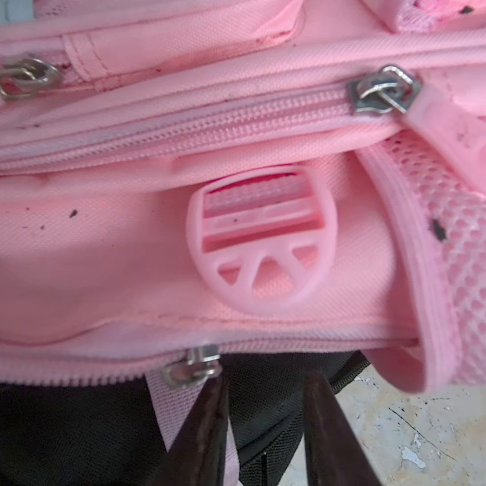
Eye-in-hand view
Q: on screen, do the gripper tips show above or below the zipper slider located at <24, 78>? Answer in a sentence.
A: In the image, the gripper tips are below the zipper slider located at <24, 78>.
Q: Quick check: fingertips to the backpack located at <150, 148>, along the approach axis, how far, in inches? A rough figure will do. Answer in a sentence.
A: Depth-wise, along the approach, the backpack located at <150, 148> lies in front of the fingers by 1 in.
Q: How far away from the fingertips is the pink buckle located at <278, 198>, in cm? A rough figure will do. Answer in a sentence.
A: Measured at the fingertips, my distance to the pink buckle located at <278, 198> is 5 cm.
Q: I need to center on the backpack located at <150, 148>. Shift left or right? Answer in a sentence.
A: Relative to the end effector, the backpack located at <150, 148> falls on the left.
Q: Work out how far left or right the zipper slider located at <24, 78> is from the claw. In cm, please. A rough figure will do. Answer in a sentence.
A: The TCP must translate sideways to align with the zipper slider located at <24, 78>, by 6 cm left.
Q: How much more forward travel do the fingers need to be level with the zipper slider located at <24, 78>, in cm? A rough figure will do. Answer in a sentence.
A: Counting only the direction the gripper points, the zipper slider located at <24, 78> is ahead of the jaw tips by 3 cm.
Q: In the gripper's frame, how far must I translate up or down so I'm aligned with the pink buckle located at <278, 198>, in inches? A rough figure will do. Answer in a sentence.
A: The up/down offset of the pink buckle located at <278, 198> from the tool axis, in the gripper's frame, is 2 in up.
